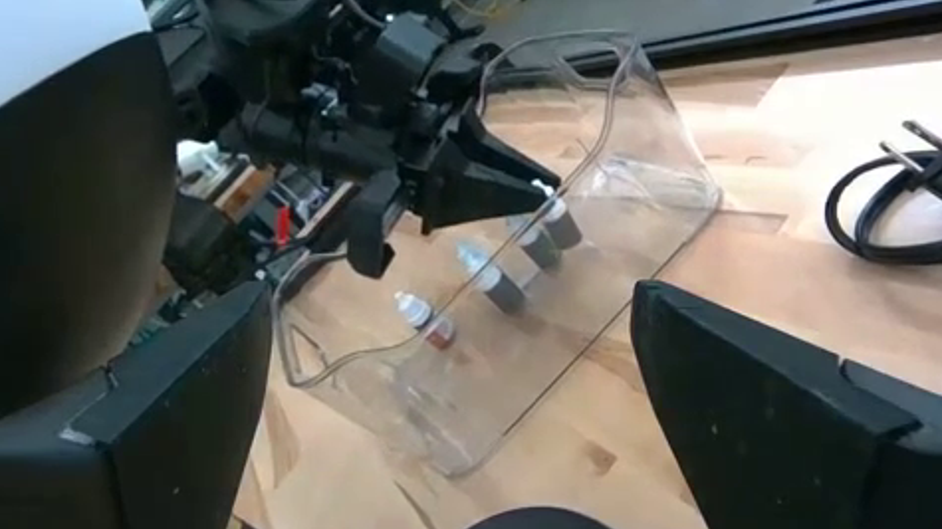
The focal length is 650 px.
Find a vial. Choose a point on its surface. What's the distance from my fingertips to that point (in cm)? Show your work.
Where the fingertips would meet: pixel (469, 317), depth ≈ 10.9 cm
Vial: pixel (415, 310), depth ≈ 44.5 cm
Ahead = object depth - fingertip depth = 44.5 - 10.9 = 33.6 cm
Right of the fingertips ≈ -0.4 cm
Down from the fingertips ≈ 5.2 cm
Distance = √(ahead² + right² + down²) = √(33.6² + (-0.4)² + 5.2²) = 34.0 cm
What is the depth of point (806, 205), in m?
0.31
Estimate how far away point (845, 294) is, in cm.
26.5
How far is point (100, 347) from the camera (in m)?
0.13
